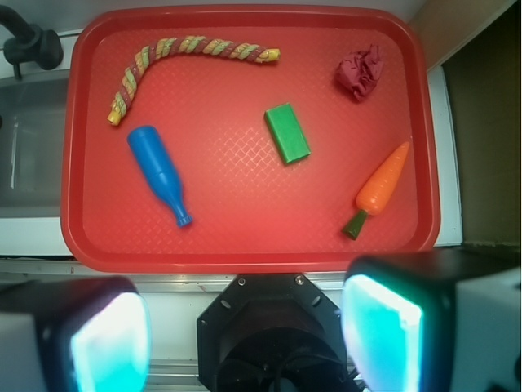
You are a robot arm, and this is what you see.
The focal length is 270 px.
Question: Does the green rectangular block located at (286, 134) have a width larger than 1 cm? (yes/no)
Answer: Yes

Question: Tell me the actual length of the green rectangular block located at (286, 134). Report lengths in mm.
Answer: I'd say 62 mm.

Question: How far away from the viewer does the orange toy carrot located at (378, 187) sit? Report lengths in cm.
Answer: It's about 28.2 cm away.

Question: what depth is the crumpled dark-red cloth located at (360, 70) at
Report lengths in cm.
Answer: 28.0 cm or so.

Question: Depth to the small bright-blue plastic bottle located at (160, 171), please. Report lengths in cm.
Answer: Around 26.5 cm.

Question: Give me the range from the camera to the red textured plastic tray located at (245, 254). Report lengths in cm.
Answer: Approximately 29.0 cm.

